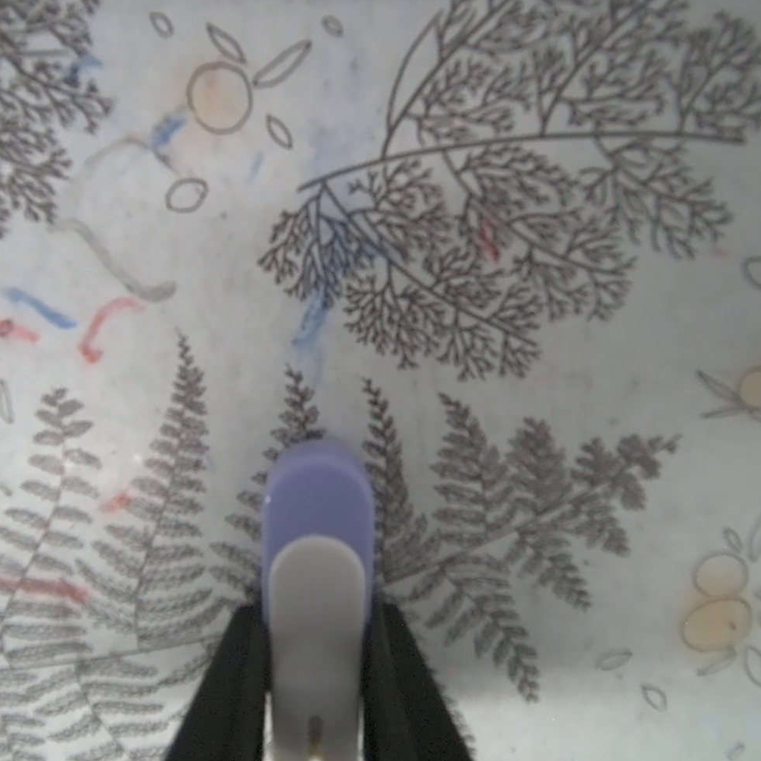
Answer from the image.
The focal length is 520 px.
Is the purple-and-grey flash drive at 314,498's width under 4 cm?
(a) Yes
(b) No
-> a
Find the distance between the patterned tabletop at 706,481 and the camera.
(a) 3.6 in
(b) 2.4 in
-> a
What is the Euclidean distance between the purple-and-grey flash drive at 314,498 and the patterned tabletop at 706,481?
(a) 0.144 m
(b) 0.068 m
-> b
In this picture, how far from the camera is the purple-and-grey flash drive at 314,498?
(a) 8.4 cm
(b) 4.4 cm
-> a
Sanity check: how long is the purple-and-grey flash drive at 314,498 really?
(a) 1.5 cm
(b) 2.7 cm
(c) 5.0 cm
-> c
